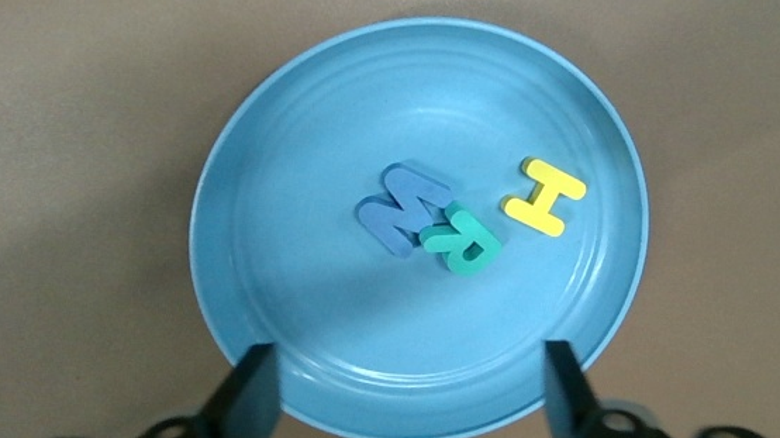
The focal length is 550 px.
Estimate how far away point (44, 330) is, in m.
0.244
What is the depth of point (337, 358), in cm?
26.0
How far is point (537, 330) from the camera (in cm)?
27.2
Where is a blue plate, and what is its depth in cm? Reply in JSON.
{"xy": [406, 352], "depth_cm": 26.7}
